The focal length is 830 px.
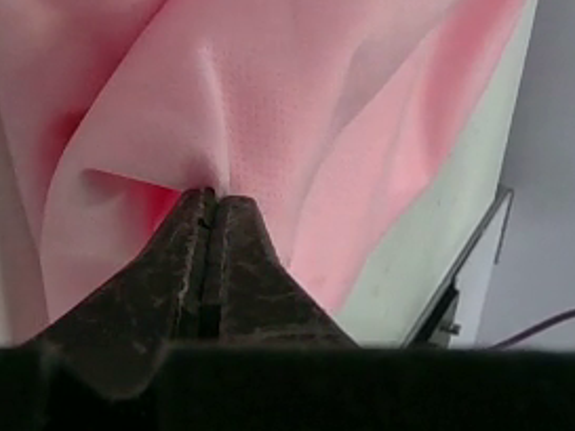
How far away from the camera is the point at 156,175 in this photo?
5.83 inches

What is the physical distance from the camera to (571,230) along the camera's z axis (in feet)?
2.865

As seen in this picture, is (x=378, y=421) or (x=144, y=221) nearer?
(x=378, y=421)

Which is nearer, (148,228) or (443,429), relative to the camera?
(443,429)

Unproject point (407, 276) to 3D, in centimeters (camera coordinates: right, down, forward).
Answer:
(8.0, 4.0, 57.1)

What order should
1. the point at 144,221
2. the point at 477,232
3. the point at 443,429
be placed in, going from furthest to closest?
1. the point at 477,232
2. the point at 144,221
3. the point at 443,429

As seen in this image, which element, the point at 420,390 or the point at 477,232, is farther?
the point at 477,232

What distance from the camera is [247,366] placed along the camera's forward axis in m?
0.035

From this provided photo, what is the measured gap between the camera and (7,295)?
187mm

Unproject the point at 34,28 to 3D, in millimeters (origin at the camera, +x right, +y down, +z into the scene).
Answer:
(-48, -35, 151)

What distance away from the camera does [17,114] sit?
160 millimetres

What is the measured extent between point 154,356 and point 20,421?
1.56 inches

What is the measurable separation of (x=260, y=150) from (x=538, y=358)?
0.394 feet

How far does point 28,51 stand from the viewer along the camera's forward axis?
153 millimetres

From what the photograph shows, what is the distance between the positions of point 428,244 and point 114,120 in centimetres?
47.0

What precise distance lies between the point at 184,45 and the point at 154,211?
0.032m

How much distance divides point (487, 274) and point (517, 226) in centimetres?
6.1

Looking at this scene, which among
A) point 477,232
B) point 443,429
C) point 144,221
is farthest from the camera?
point 477,232

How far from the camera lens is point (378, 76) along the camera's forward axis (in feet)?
0.616

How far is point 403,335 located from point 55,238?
18.72 inches

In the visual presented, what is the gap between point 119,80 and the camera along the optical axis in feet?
0.497

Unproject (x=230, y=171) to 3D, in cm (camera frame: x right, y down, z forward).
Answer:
(-1.0, -0.8, 14.9)

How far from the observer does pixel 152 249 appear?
0.371 ft
